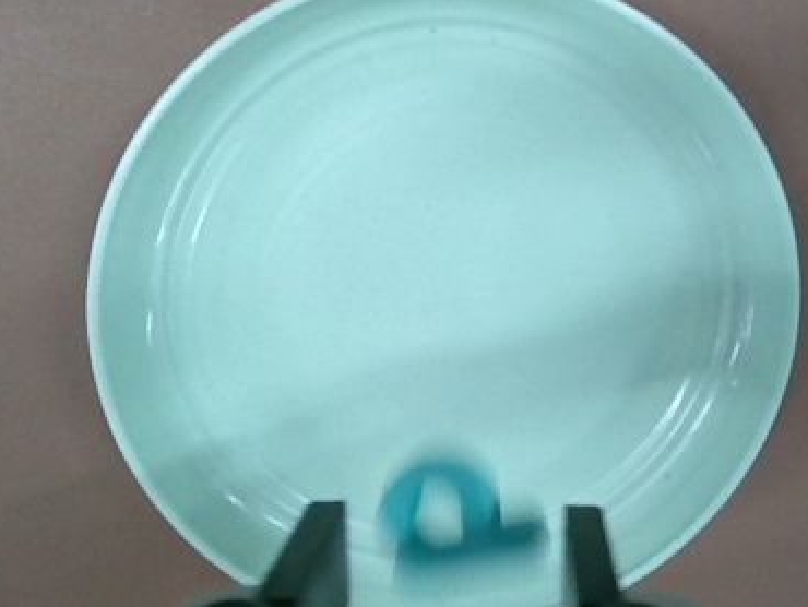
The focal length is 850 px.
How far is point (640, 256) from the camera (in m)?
0.26
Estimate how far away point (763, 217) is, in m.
0.24
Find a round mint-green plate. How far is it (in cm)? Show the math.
Position in the image: (444, 254)
Edge pixels: (120, 162), (768, 429)
Size in the image = sqrt((768 - 120)^2 + (429 - 162)^2) = 701 px
Actual size: about 19.6 cm
Distance from the camera = focal length * actual size / size in the image = 850 * 19.6 / 701 = 23.8 cm
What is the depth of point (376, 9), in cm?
22.5
